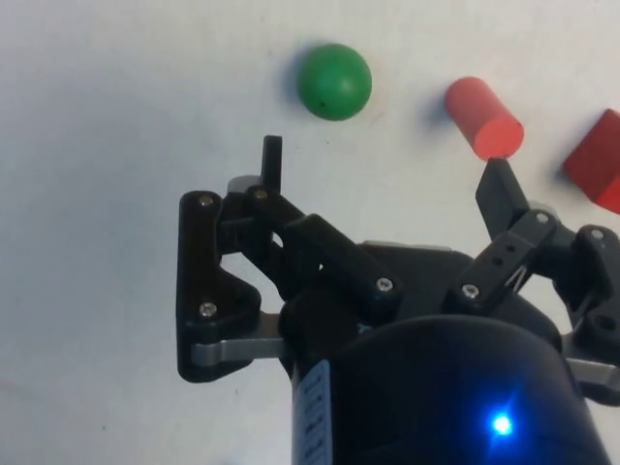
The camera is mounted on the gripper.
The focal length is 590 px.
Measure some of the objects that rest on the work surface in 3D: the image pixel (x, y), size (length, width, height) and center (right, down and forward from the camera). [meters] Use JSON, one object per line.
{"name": "green ball", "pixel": [334, 82], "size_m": [0.039, 0.038, 0.040], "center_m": [0.013, -0.092, 0.347]}
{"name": "red cylinder", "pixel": [491, 131], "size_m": [0.029, 0.027, 0.060], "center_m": [0.102, -0.071, 0.358]}

